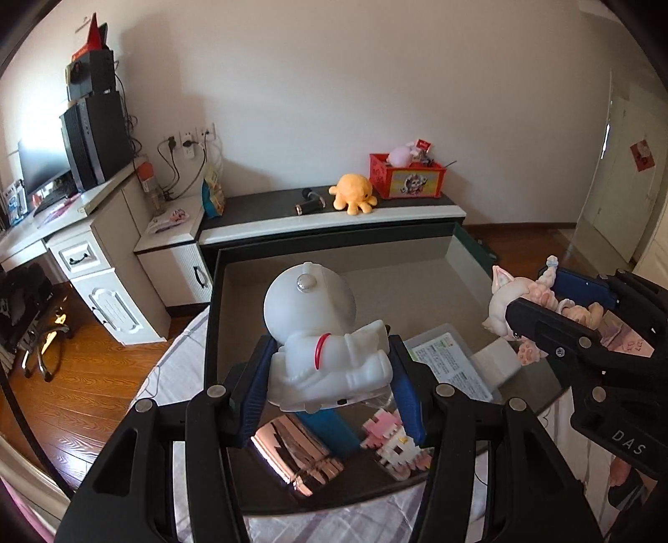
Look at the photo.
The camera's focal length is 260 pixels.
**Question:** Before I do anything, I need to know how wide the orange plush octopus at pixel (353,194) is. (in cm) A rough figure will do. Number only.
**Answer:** 18

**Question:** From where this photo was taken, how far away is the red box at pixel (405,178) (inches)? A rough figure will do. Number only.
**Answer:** 43

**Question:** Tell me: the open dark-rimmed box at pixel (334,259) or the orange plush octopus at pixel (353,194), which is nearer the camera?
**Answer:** open dark-rimmed box

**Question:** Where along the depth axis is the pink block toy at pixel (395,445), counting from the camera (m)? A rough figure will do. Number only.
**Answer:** 0.14

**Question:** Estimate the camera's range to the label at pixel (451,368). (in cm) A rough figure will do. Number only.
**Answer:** 18

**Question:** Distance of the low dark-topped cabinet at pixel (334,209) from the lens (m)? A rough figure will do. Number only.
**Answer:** 1.05

